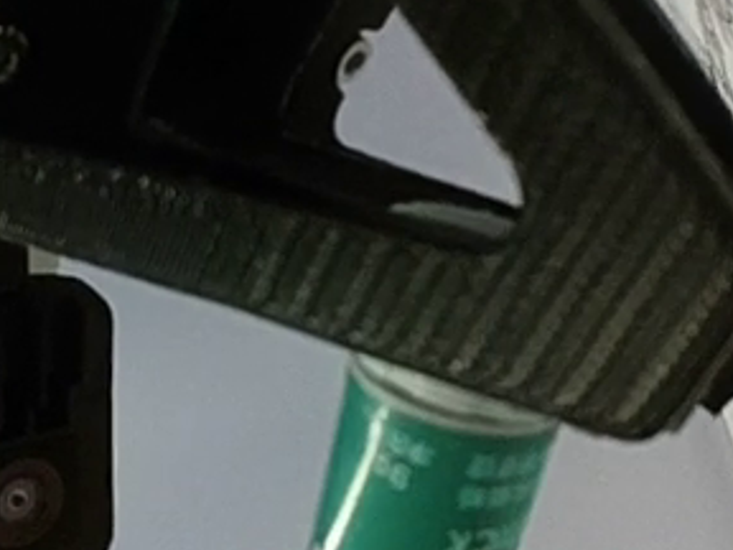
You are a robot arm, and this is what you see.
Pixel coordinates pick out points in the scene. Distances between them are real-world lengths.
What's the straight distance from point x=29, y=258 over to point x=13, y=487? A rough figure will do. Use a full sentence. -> The Euclidean distance from point x=29, y=258 to point x=13, y=487 measures 3 centimetres.
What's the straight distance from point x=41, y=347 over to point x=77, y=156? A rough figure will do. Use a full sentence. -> The Euclidean distance from point x=41, y=347 to point x=77, y=156 measures 6 centimetres.
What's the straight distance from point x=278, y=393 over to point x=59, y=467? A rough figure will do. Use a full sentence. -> The Euclidean distance from point x=278, y=393 to point x=59, y=467 measures 55 centimetres.
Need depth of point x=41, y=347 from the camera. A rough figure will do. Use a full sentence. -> The range from the camera to point x=41, y=347 is 12 centimetres.
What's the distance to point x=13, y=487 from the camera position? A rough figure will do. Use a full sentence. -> Point x=13, y=487 sits 12 centimetres from the camera.
